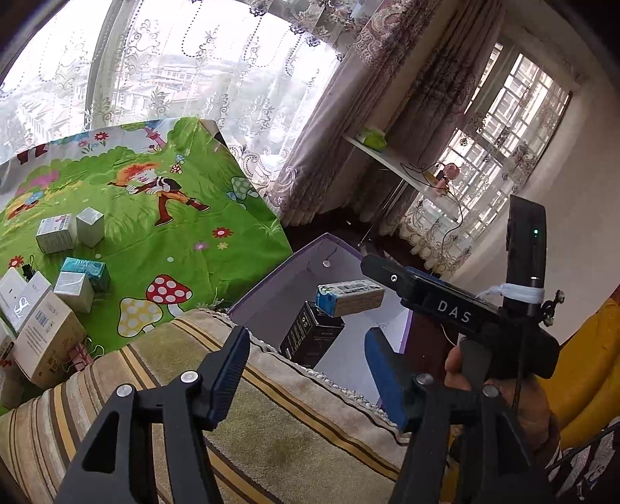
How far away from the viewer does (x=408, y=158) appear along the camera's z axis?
4.602 feet

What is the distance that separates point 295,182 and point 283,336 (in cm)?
91.1

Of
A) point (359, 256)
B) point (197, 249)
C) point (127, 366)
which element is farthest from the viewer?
point (359, 256)

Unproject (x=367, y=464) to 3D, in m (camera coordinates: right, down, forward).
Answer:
(0.042, 0.133, 0.117)

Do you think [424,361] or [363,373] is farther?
[424,361]

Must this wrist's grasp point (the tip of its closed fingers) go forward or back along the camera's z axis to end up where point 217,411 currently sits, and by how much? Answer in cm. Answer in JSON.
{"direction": "back", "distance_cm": 6.7}

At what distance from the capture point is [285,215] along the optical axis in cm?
129.3

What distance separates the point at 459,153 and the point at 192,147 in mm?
1673

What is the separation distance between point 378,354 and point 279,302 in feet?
1.156

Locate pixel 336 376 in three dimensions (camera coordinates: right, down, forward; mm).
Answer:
(52, 180, 368)

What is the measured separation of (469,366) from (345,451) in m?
0.103

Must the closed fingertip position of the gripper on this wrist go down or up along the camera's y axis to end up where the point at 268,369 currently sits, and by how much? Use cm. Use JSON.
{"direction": "down", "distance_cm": 4.6}

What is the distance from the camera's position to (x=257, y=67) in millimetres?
659

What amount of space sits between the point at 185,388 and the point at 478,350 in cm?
16.9

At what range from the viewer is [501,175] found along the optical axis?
1164 millimetres

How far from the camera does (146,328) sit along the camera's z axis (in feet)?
0.758

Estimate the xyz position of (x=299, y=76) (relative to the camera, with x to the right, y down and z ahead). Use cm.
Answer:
(-2.8, -82.4, 78.5)

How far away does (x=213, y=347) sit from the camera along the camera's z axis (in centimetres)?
18.5

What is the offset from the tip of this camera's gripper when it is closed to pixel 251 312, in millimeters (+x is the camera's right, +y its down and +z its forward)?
(-87, 36, 241)

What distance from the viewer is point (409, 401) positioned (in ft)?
0.214

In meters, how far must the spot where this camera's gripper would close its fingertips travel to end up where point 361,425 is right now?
0.095

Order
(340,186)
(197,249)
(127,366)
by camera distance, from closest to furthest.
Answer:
(127,366)
(197,249)
(340,186)

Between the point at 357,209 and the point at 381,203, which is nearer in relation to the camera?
the point at 381,203

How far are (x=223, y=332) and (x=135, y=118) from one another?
0.728 m

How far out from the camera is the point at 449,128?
115.4cm

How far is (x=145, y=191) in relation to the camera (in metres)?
0.382

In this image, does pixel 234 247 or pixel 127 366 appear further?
pixel 234 247
